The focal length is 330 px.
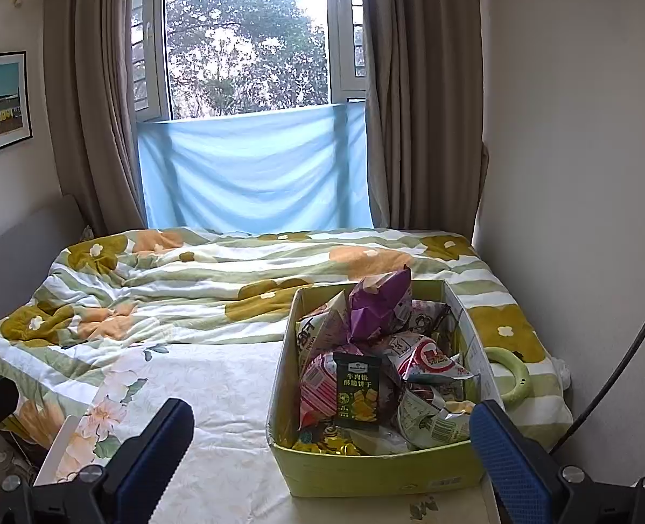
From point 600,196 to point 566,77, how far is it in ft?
1.300

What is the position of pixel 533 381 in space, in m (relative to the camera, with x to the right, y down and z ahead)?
(0.529, 0.280, 0.662)

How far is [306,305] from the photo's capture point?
539mm

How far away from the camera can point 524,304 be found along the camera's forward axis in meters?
1.080

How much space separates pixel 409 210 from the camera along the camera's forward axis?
62.27 inches

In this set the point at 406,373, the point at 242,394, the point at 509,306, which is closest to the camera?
the point at 406,373

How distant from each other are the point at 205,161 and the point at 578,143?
5.372 feet

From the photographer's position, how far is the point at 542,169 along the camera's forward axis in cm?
91.8

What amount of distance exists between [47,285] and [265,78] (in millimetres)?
1355

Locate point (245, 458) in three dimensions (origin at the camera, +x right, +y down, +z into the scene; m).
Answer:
(-0.108, 0.265, 0.385)

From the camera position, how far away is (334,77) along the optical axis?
1.456m

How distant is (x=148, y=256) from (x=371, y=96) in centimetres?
117.9

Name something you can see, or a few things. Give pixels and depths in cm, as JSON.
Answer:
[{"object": "pink bag", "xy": [318, 391], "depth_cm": 37.5}, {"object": "dark green packet", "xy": [356, 391], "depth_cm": 33.7}, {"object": "purple bag", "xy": [376, 300], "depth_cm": 40.0}, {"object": "flower blanket", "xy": [198, 287], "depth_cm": 112.0}, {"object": "table", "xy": [242, 491], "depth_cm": 33.8}, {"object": "blue cloth", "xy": [252, 168], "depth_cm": 165.1}]

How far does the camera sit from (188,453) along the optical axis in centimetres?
38.8

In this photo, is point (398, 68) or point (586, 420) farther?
point (398, 68)

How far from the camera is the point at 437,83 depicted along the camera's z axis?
129.4 centimetres

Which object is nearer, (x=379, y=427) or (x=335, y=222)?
(x=379, y=427)

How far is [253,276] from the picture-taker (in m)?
1.160
